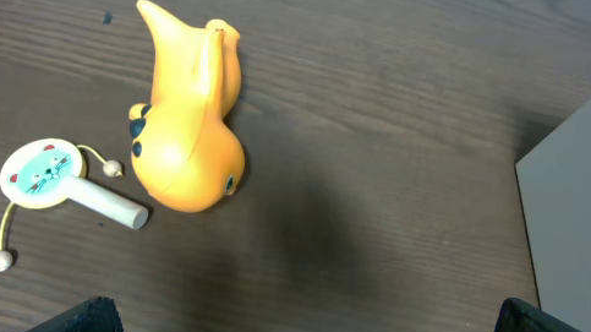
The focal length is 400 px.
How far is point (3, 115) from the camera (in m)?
0.28
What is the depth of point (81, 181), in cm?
25.7
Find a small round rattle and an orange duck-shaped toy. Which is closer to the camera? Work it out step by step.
Small round rattle: pixel (44, 169), depth ≈ 26.0 cm
Orange duck-shaped toy: pixel (189, 153), depth ≈ 22.0 cm
Compare the depths: 22.0 < 26.0
Closer: orange duck-shaped toy
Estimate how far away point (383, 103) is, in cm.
34.2
